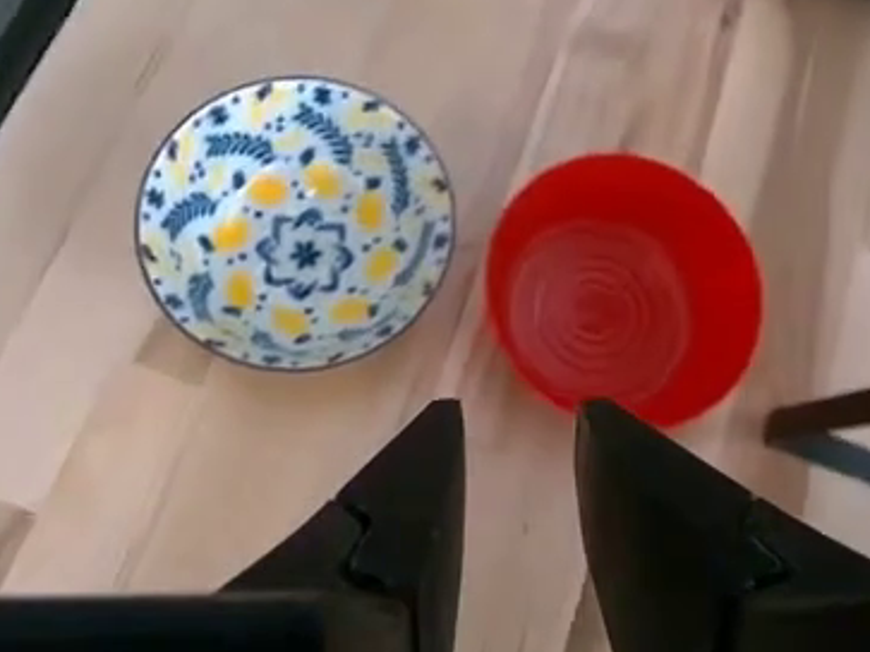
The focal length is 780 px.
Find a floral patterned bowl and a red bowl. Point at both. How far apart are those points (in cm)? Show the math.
Floral patterned bowl: pixel (293, 221), depth ≈ 34.6 cm
Red bowl: pixel (621, 288), depth ≈ 36.4 cm
Difference in the image plane ≈ 15.3 cm
Depth difference = 36.4 - 34.6 = 1.8 cm
Distance = √(difference in the image plane² + depth difference²) = √(15.3² + 1.8²) = 15.4 cm
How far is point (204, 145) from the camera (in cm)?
31.5
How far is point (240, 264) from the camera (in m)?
0.34
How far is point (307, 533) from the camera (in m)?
0.07
